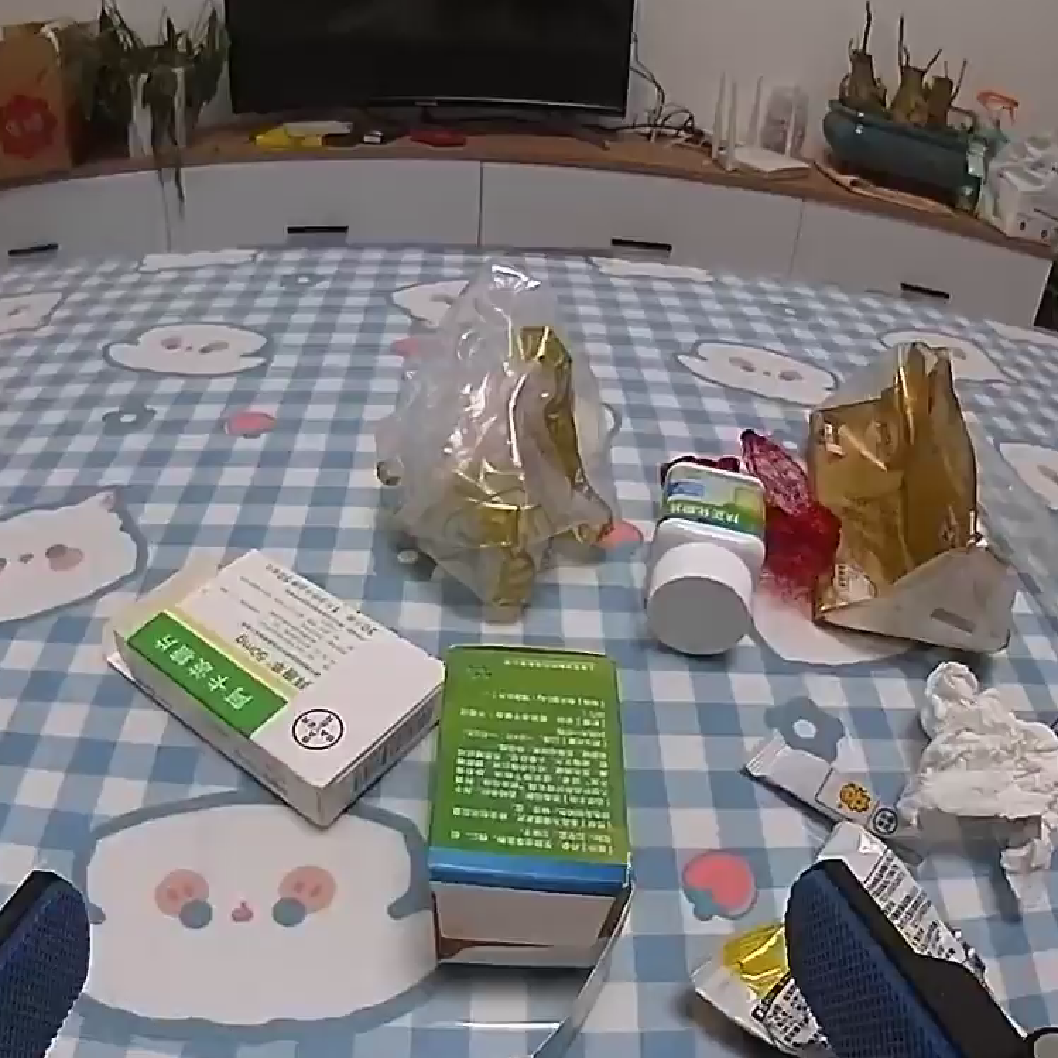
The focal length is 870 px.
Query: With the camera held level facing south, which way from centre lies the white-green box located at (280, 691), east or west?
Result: East
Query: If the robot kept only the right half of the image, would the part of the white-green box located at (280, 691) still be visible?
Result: No
